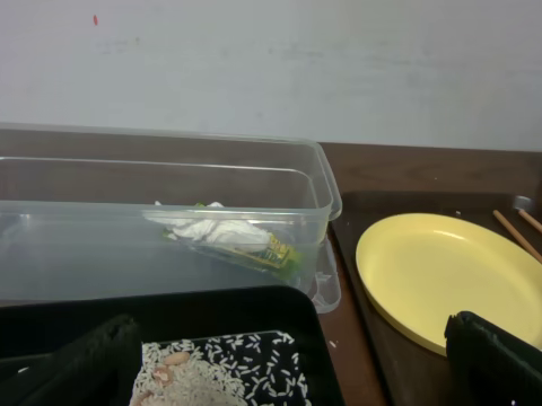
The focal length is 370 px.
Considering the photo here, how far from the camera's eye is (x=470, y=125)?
1.988 feet

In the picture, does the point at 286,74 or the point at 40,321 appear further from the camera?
the point at 286,74

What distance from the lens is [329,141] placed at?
609 mm

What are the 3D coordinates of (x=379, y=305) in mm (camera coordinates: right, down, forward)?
(90, 84, 296)

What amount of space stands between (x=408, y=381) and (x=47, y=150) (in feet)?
1.199

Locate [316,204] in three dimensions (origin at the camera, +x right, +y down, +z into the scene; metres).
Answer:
(0.039, 0.001, 0.304)

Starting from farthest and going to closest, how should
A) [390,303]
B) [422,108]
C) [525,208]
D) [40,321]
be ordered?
[422,108], [525,208], [390,303], [40,321]

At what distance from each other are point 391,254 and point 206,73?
37.1 centimetres

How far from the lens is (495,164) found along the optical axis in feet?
1.910

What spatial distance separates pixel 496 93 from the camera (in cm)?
57.7

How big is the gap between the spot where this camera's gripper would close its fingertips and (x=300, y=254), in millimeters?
184

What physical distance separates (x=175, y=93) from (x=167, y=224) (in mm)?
359

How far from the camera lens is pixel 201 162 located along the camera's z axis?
36.7 cm

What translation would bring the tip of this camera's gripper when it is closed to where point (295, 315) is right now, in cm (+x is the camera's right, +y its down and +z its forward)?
(1.4, 4.9, 17.6)

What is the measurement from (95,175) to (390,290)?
11.85 inches

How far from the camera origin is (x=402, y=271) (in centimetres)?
34.5

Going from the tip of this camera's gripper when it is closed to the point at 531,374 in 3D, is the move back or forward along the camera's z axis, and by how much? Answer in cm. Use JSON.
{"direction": "back", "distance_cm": 3.5}

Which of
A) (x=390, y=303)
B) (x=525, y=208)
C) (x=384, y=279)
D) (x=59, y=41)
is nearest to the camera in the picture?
(x=390, y=303)

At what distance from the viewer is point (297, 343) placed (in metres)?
0.271

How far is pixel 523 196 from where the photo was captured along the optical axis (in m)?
0.455

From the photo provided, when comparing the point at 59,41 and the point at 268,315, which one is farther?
the point at 59,41

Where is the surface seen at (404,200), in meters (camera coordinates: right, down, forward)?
(0.167, -0.003, 0.447)

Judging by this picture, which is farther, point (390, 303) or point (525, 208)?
point (525, 208)

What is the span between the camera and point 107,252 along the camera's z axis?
0.268m

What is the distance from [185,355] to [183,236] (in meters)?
0.085

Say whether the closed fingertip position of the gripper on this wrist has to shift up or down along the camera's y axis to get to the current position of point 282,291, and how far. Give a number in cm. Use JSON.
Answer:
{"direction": "down", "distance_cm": 3.1}

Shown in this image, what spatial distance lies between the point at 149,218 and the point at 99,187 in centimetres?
15.5
